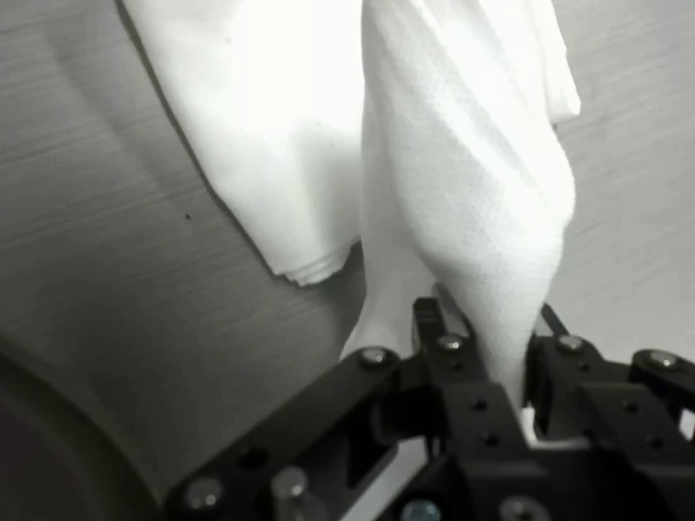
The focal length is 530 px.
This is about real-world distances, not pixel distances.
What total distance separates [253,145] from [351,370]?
0.142 m

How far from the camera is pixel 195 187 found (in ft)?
0.796

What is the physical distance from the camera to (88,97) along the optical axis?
227 mm

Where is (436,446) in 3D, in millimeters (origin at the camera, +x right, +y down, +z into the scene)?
(18, 39, 109)

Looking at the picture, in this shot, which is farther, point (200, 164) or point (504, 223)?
point (200, 164)

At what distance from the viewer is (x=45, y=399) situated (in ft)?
0.755

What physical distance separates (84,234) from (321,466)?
0.182 metres

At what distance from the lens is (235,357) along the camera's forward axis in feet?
0.850

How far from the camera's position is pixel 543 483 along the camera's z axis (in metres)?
0.075

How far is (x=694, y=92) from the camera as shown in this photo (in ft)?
1.023

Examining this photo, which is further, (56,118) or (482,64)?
(56,118)

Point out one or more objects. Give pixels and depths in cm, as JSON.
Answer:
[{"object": "bunched white towel", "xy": [479, 189], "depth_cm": 12.8}]

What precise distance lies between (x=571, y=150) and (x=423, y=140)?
0.199 meters

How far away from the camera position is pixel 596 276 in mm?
312

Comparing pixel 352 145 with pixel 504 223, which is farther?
pixel 352 145

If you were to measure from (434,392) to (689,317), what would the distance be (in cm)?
31.0

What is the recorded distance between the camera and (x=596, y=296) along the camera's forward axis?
0.314 m

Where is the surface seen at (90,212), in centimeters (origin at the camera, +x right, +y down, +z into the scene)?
(-10.9, -2.0, 23.4)
